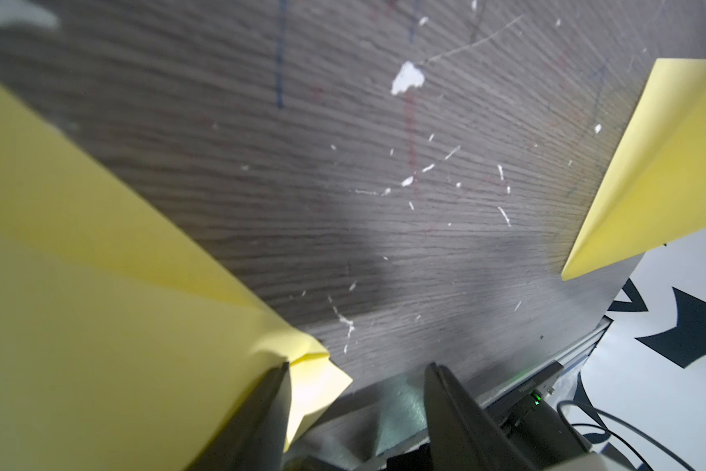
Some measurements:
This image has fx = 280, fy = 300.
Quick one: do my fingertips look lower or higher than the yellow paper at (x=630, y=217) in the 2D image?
lower

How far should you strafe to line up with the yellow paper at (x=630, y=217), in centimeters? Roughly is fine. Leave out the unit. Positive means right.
+20

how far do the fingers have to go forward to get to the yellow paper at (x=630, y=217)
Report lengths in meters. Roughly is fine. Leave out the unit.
0.12

